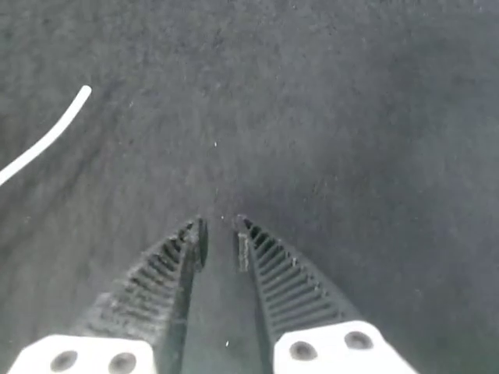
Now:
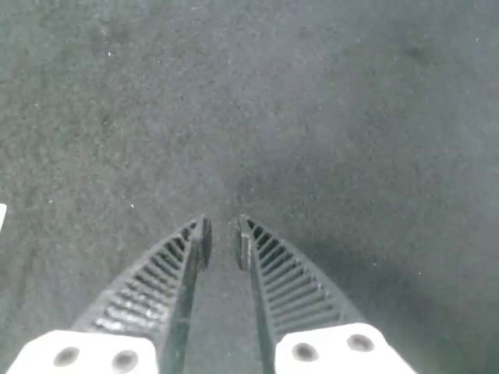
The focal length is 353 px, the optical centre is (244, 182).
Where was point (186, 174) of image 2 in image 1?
[279, 136]
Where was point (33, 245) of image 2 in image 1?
[98, 142]
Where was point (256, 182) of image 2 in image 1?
[343, 174]
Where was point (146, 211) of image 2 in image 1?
[226, 156]
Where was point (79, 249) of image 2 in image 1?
[145, 166]
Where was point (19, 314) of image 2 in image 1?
[59, 206]
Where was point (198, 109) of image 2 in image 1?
[315, 75]
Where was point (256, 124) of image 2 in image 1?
[365, 116]
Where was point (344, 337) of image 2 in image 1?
on the gripper
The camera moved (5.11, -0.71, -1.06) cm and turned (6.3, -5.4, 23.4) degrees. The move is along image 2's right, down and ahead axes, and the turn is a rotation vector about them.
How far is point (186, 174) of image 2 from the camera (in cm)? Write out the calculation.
Same point in image 1: (279, 136)
Lens distortion: small
With the camera's turn undone = (279, 136) rotated by (-6.3, 5.4, -23.4) degrees = (298, 157)
Parallax in x = 298 - 186 = 112 px
Pixels from centre = 298 - 244 = 54 px
Depth = (focal length × move right - pixels from centre × move ahead) / parallax = (353 × 5.11 - 54 × (-1.06)) / 112 = (1803.83 - (-57.24)) / 112 = 1861.07 / 112 = 16.6 cm
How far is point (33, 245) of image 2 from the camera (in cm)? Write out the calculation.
Same point in image 1: (98, 142)
Lens distortion: small
With the camera's turn undone = (98, 142) rotated by (-6.3, 5.4, -23.4) degrees = (138, 233)
Parallax in x = 138 - 33 = 105 px
Pixels from centre = 138 - 244 = -106 px
Depth = (focal length × move right - pixels from centre × move ahead) / parallax = (353 × 5.11 - (-106) × (-1.06)) / 105 = (1803.83 - 112.36) / 105 = 1691.47 / 105 = 16.1 cm
